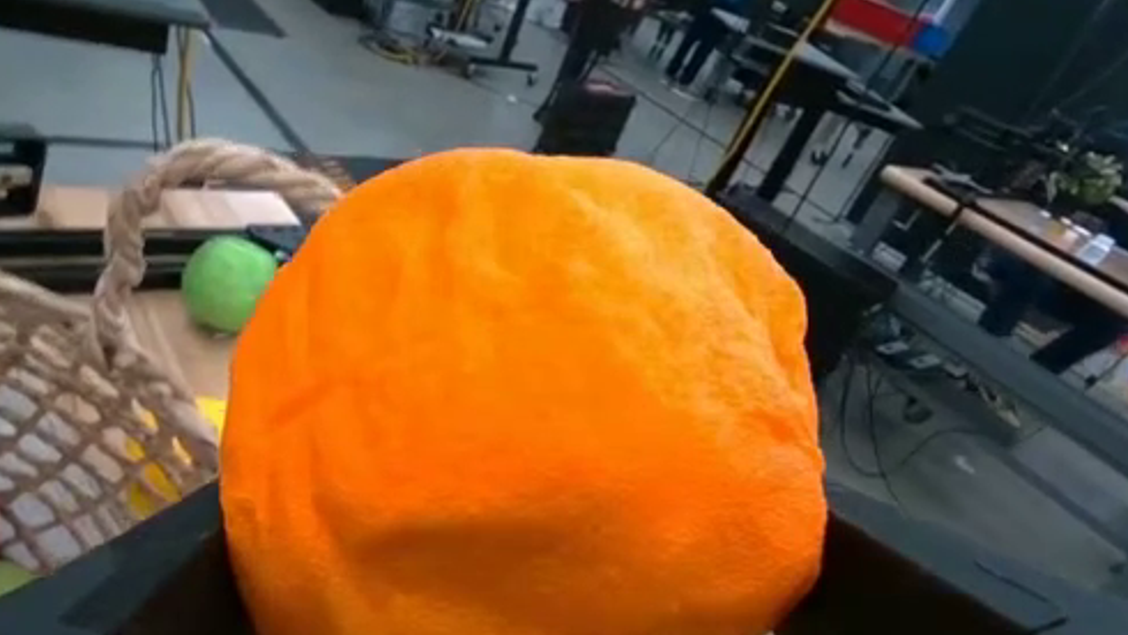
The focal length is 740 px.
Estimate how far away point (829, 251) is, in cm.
211.9
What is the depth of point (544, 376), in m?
0.07
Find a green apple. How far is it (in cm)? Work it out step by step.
Position in the image: (231, 268)
Edge pixels: (200, 323), (247, 239)
Span in the image = √((247 − 200)² + (323 − 239)²) = 96 px
Physical span ≈ 8.1 cm
Distance from the camera = focal length × physical span / span in the image = 740 × 8.1 / 96 = 62.4 cm
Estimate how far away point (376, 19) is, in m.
4.37
